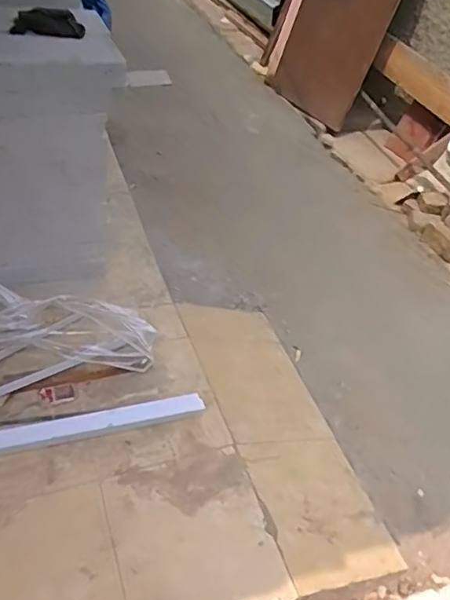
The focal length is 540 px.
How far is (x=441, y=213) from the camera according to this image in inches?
102.81

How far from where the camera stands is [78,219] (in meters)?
1.704

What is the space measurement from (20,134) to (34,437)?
806mm

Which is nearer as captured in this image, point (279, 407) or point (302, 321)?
point (279, 407)

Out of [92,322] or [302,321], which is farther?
[302,321]

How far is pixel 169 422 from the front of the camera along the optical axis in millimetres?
1477

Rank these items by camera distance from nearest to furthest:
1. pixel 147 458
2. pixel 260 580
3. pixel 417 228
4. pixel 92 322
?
pixel 260 580
pixel 147 458
pixel 92 322
pixel 417 228

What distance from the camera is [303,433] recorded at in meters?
1.664

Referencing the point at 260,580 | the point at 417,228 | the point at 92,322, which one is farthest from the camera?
the point at 417,228

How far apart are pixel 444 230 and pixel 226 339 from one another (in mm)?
1310

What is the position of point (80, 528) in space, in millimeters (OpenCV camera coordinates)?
(-333, 523, 1258)

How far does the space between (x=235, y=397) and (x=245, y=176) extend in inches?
45.62

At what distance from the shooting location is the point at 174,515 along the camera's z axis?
133.1 cm

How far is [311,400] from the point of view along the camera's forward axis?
70.92 inches

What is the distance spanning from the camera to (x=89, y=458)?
1370 millimetres

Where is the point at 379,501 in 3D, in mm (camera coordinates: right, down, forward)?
(441, 575, 1613)

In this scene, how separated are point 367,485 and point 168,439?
61.7cm

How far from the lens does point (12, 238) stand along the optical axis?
1.632 meters

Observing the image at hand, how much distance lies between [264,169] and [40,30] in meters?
1.231

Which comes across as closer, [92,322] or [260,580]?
[260,580]

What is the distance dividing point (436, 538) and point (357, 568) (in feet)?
1.025

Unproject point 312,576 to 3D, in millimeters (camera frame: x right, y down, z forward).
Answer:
(201, 642, 1315)

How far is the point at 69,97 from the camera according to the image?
1.441m
